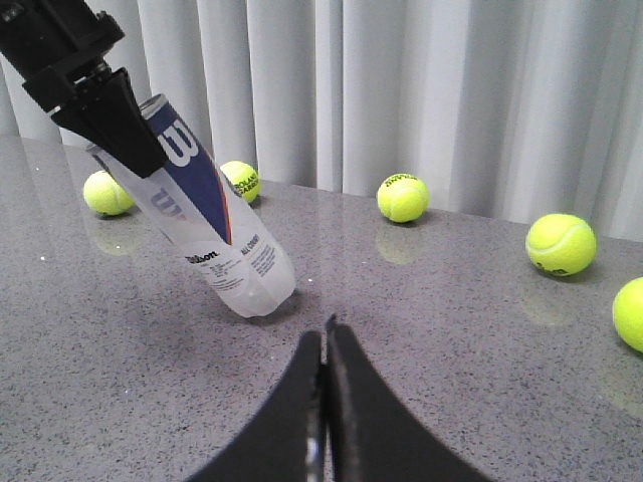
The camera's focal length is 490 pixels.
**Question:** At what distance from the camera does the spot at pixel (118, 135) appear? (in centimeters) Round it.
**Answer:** 35

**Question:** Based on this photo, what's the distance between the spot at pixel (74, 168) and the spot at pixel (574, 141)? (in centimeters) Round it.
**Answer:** 86

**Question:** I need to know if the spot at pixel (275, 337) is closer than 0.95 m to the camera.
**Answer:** Yes

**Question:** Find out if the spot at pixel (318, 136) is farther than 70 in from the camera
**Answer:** No

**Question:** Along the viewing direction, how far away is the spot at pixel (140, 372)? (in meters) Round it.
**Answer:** 0.42

